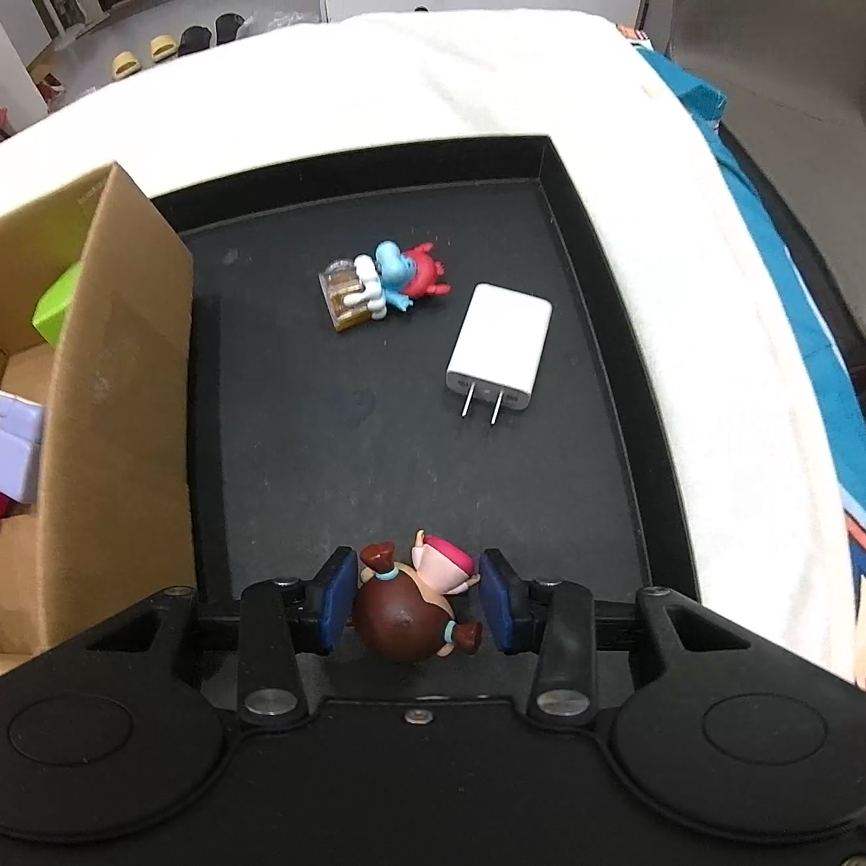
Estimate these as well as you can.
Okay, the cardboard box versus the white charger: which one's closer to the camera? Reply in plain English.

Checking the cardboard box against the white charger, the one with less depth is the cardboard box.

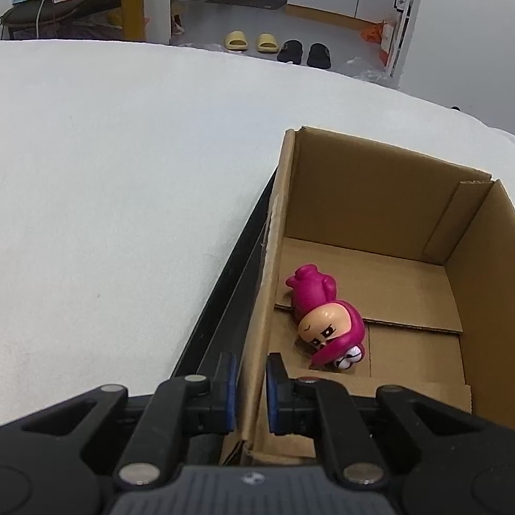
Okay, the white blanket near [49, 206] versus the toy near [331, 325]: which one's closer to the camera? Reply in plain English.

Checking the white blanket against the toy near [331, 325], the one with less depth is the toy.

